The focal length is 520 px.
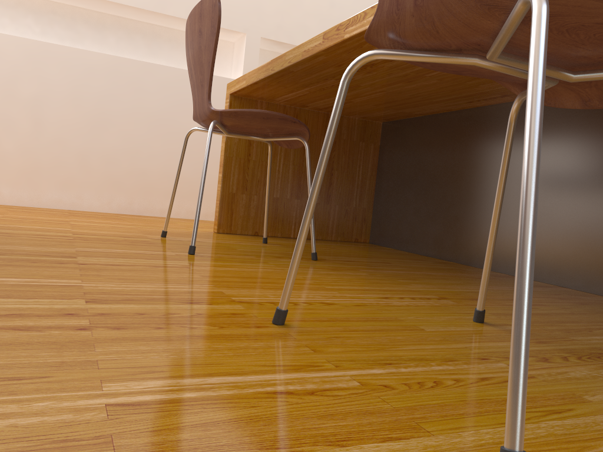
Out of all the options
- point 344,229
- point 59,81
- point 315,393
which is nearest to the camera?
point 315,393

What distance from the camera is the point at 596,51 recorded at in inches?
21.6

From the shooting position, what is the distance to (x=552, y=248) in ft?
4.99

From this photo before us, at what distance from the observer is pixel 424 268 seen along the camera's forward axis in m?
1.59

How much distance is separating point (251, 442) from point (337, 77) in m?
1.40

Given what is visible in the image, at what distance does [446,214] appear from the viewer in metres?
1.95

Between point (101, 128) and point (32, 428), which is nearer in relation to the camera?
point (32, 428)

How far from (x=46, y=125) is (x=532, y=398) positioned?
2565 mm

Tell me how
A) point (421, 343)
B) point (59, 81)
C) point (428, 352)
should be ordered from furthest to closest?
point (59, 81) > point (421, 343) > point (428, 352)

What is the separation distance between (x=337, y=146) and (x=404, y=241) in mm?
510

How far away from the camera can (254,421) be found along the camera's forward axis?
1.32 feet

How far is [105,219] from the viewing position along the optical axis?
2244mm

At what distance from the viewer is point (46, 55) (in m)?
2.50

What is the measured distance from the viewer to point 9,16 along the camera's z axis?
261 centimetres

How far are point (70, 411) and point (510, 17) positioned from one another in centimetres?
49

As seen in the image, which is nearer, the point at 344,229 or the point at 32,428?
the point at 32,428

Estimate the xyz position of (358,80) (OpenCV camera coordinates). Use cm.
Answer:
(18, -45, 163)

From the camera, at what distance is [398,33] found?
23.6 inches

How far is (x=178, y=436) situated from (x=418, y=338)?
1.40ft

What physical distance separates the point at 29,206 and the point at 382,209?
1.69m

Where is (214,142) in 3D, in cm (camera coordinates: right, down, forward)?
(-48, -46, 287)

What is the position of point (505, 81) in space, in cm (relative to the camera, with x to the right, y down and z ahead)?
(29, -20, 74)

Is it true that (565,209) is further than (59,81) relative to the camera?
No
